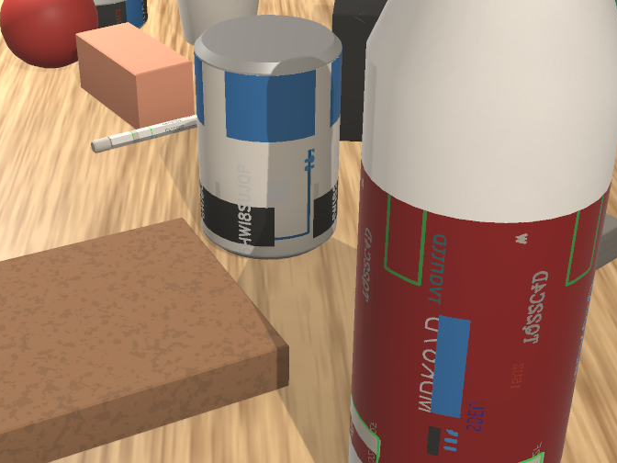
The distance from the camera to the box at (x=135, y=75) is 0.666 m.
The distance from the camera to the can at (x=268, y=134) is 0.517 m.
The distance from the camera to pixel (x=241, y=265) is 0.553 m.
The distance from the camera to the pencil at (x=144, y=134) is 0.672 m.
The distance from the camera to pixel (x=487, y=348) is 0.320 m.
